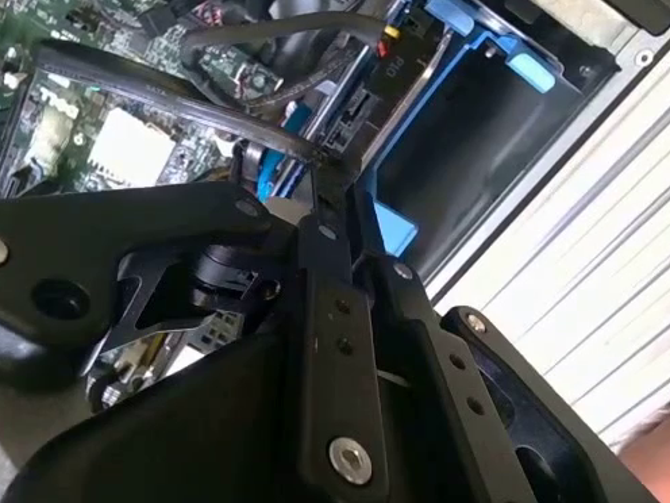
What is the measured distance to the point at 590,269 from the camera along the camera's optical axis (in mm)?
383

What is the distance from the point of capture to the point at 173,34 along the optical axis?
0.997 ft

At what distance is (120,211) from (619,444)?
1.644 feet

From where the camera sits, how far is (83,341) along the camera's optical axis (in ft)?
0.21

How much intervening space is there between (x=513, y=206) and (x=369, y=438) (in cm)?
13.6

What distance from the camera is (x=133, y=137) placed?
330mm

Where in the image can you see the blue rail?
(416, 108)

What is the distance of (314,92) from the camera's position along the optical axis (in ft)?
0.75

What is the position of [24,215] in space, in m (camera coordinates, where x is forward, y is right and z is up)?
(0.075, -0.045, 0.005)

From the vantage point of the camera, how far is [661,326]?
0.41 m

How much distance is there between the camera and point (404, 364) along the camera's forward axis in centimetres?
9.8

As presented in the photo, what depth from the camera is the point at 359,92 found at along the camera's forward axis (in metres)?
0.19

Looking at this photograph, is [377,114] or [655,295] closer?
[377,114]

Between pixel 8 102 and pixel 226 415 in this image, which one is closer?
pixel 226 415

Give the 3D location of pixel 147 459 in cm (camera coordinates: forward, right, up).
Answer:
(6.1, -2.1, -2.3)

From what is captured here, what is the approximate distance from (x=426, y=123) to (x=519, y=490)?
27.7cm

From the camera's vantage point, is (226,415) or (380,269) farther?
(380,269)

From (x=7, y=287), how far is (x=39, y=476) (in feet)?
0.08
